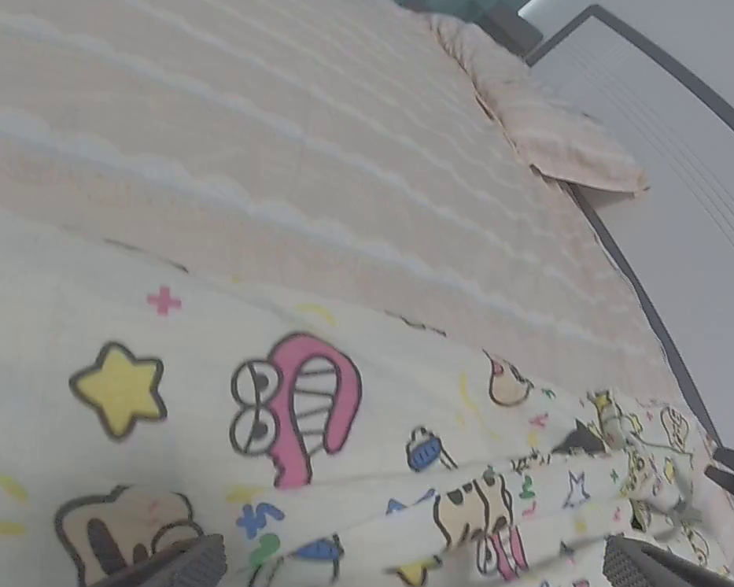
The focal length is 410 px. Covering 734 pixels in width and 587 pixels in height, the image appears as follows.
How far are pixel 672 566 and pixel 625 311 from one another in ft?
2.022

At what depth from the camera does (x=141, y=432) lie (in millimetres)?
89

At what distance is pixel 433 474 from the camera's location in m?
0.138

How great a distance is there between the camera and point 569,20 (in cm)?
116.0

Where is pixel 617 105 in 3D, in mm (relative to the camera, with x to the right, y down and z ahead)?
(653, -525, 933)

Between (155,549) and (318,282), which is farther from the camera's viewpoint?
(318,282)

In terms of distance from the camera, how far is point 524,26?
1285mm

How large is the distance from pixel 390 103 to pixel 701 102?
90.4 cm

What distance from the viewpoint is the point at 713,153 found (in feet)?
2.351

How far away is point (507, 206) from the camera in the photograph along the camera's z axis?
17.22 inches

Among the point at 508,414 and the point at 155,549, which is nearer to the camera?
the point at 155,549

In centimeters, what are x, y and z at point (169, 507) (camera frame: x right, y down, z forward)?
(-5.0, 5.1, 8.7)

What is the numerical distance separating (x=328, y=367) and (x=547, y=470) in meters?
0.119

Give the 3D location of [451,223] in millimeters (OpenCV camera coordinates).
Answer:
(63, -53, 303)

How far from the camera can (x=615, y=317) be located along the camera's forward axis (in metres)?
0.503

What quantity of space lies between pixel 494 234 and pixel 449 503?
0.909 feet

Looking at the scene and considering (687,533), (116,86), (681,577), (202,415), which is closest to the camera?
(681,577)

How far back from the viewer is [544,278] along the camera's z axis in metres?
0.384

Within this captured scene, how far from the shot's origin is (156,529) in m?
0.082

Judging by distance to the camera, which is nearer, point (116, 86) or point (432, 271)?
point (116, 86)

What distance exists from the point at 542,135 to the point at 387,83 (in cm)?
42.4

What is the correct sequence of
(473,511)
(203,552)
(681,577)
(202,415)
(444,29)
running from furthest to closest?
1. (444,29)
2. (473,511)
3. (202,415)
4. (203,552)
5. (681,577)

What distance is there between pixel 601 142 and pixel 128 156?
923mm
